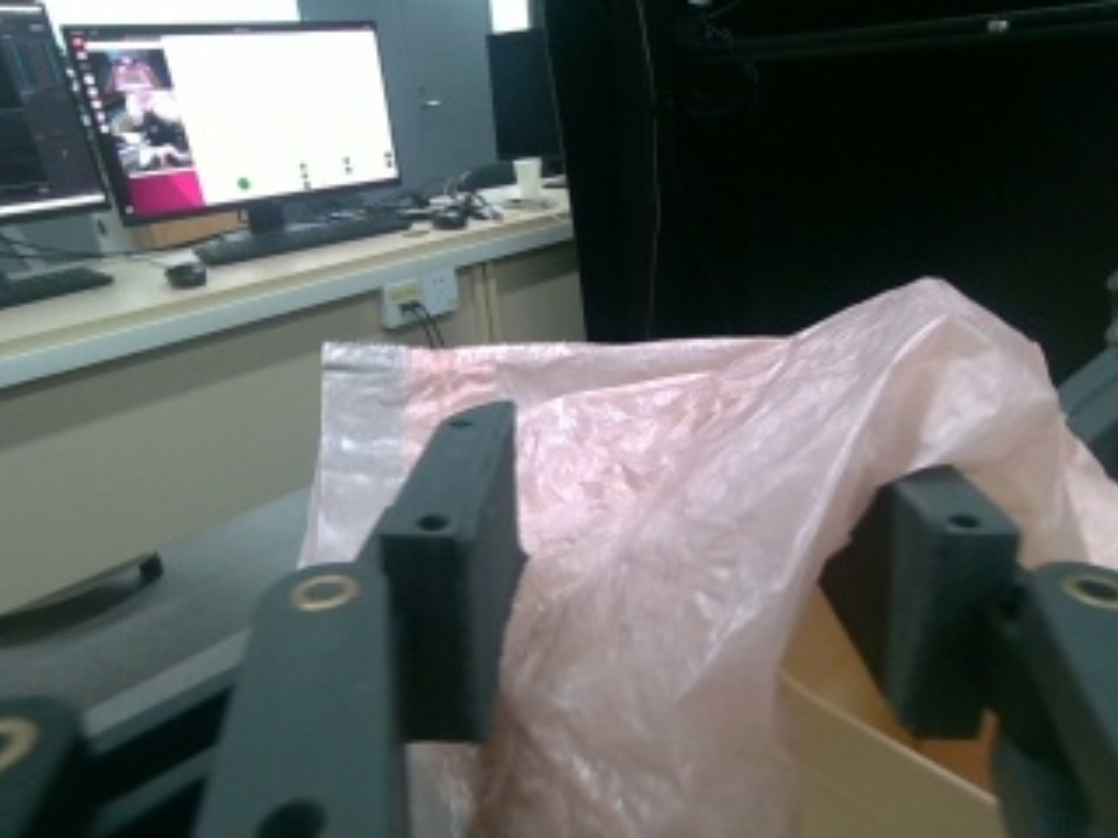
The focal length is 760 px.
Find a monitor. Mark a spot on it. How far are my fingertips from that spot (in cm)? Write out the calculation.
Where the fingertips would meet: pixel (653, 468), depth: about 11.4 cm
Monitor: pixel (239, 109), depth: about 154.6 cm
Ahead = object depth - fingertip depth = 154.6 - 11.4 = 143.2 cm
Right of the fingertips: about -72.8 cm
Down from the fingertips: about -64.2 cm
Total distance = sqrt(ahead^2 + right^2 + down^2) = sqrt(143.2^2 + (-72.8)^2 + (-64.2)^2) = 173.0 cm
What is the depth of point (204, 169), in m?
1.54
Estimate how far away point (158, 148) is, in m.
1.47
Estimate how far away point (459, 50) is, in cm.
440.5
